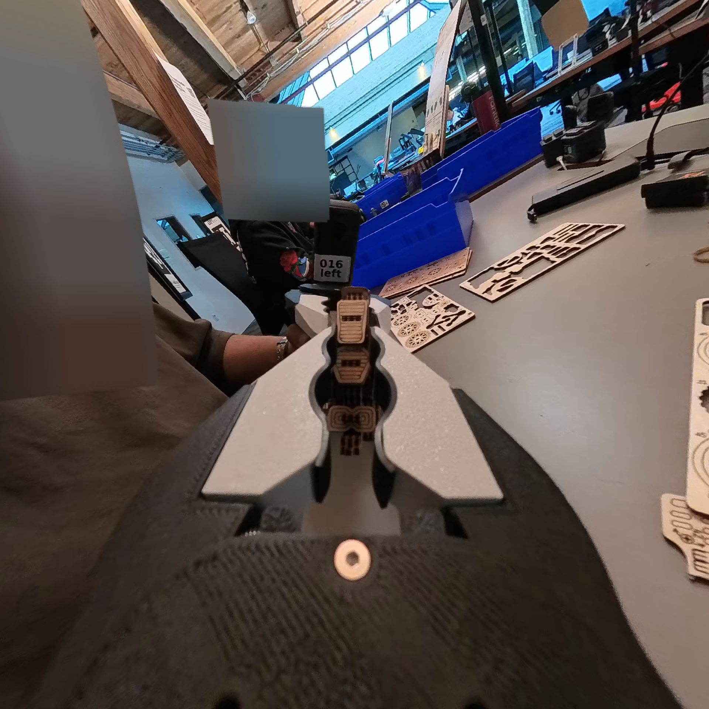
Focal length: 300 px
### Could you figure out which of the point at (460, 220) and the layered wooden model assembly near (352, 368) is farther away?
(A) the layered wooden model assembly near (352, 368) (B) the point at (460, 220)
B

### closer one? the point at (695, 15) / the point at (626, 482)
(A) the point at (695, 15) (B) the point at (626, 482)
B

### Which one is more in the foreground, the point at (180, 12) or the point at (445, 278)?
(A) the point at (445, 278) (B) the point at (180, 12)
A

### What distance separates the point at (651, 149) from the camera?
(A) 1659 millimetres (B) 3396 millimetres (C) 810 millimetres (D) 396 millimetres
D

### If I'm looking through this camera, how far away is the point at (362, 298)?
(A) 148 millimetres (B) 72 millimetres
A

